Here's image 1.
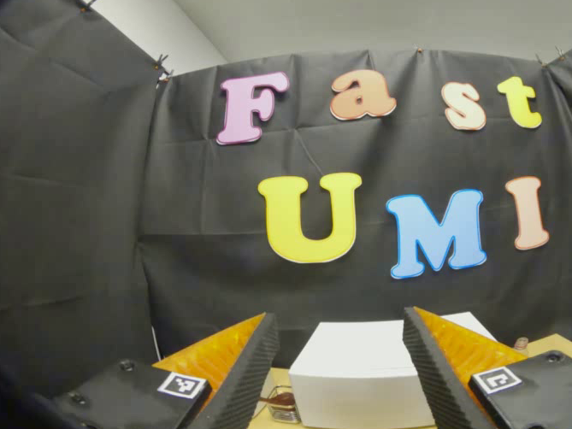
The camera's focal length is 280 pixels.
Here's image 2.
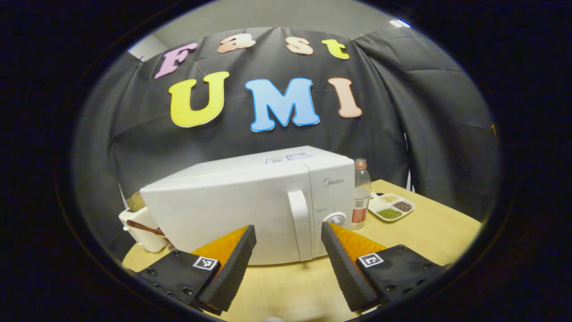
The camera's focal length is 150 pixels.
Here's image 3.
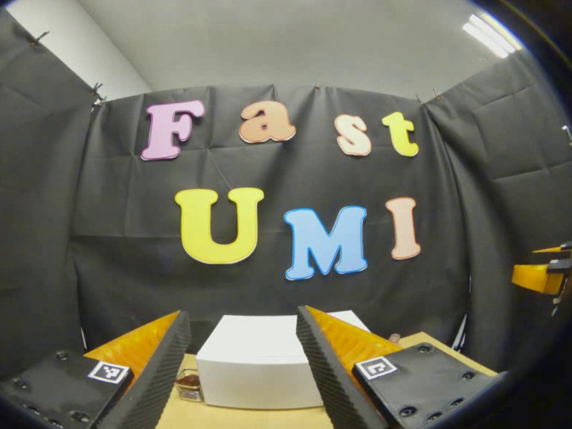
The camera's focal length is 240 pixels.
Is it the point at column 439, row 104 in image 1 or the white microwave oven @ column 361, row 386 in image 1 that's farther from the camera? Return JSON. {"estimate": "point at column 439, row 104 in image 1"}
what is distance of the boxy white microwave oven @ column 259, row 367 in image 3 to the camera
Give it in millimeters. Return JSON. {"estimate_mm": 401}
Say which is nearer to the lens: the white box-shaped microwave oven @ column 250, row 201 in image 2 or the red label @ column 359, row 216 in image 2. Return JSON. {"estimate": "white box-shaped microwave oven"}
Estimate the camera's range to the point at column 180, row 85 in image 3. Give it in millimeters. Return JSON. {"estimate_mm": 2231}
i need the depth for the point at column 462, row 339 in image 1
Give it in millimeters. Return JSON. {"estimate_mm": 92}
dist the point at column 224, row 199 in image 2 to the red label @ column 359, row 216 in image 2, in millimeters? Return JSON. {"estimate_mm": 341}
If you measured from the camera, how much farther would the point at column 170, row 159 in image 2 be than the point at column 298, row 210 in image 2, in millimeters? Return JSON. {"estimate_mm": 334}
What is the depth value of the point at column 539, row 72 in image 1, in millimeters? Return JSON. {"estimate_mm": 746}
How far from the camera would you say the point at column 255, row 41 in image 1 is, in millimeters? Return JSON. {"estimate_mm": 2259}
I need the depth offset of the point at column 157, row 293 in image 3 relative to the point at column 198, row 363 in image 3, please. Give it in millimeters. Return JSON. {"estimate_mm": 342}
